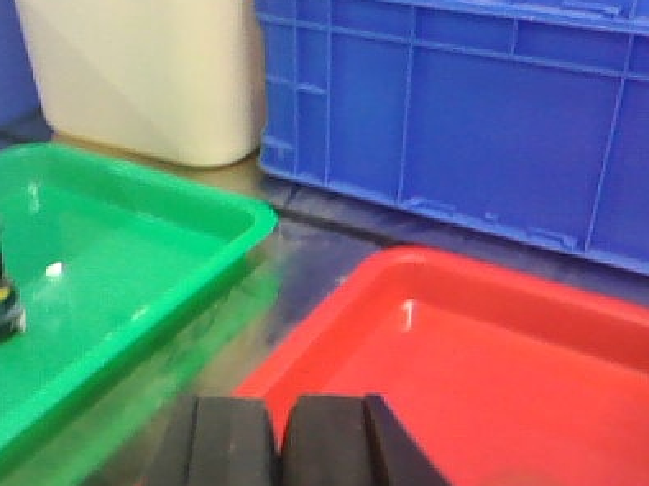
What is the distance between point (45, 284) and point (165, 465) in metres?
0.47

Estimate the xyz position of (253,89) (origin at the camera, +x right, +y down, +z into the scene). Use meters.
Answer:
(-0.059, -0.128, 0.676)

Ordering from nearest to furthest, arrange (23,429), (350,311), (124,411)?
1. (23,429)
2. (124,411)
3. (350,311)

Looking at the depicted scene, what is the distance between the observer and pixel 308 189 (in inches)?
26.18

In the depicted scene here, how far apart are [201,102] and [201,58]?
0.125 ft

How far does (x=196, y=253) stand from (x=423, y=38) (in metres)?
0.22

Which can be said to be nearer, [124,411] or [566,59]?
[124,411]

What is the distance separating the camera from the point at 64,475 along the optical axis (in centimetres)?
39.8

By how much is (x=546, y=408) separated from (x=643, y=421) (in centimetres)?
4.8

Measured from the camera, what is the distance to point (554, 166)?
55.4 cm

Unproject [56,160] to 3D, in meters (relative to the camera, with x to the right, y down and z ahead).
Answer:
(-0.219, -0.068, 0.654)

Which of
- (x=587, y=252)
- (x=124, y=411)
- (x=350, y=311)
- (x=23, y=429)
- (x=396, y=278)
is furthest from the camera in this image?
(x=587, y=252)

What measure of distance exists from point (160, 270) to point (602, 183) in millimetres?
299

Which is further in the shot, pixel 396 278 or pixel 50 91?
pixel 50 91

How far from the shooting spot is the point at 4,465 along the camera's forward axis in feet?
1.28

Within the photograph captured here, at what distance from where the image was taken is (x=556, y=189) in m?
0.56

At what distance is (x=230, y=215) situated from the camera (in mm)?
578

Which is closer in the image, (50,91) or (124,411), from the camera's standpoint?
(124,411)

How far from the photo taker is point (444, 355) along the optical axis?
480 mm

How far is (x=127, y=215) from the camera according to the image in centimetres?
62.0

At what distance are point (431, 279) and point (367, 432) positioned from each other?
405mm

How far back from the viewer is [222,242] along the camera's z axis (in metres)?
0.58

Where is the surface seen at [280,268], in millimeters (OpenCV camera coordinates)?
(-31, 18, 565)
